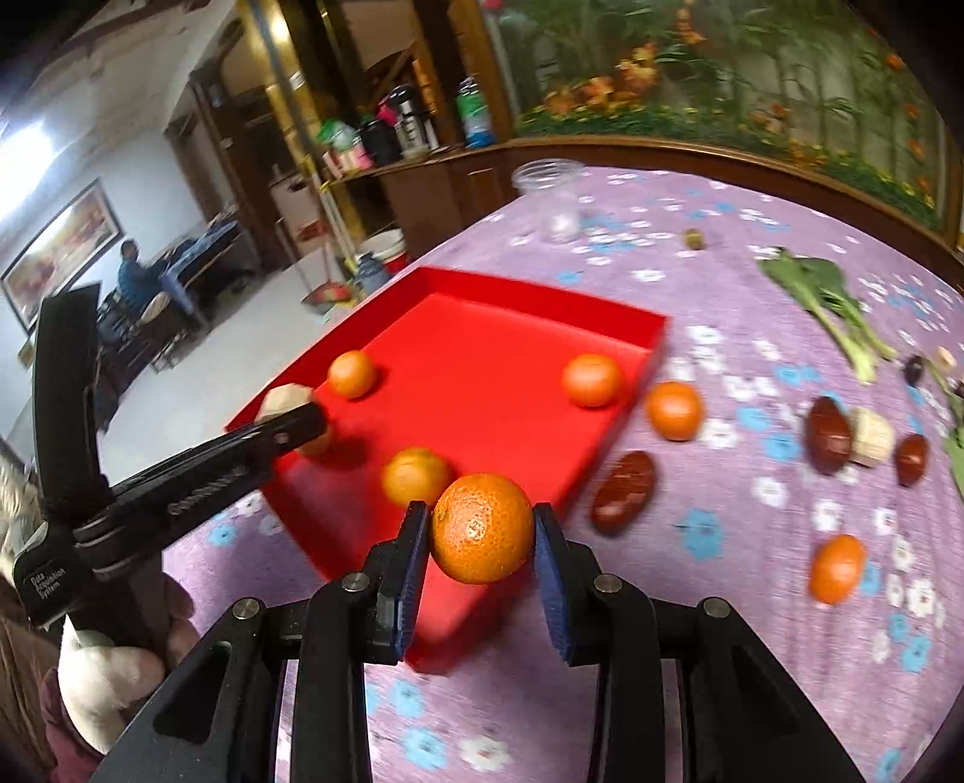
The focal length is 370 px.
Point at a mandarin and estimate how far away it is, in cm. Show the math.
Location: (482, 527)
Endpoints: (431, 529), (533, 529)
Span in pixels = 533 - 431 = 102 px
True span ≈ 3.0 cm
Depth = focal length * true span / span in pixels = 370 * 3.0 / 102 = 10.9 cm
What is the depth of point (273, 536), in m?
0.20
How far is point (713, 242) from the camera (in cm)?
31.5
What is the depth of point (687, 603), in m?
0.13
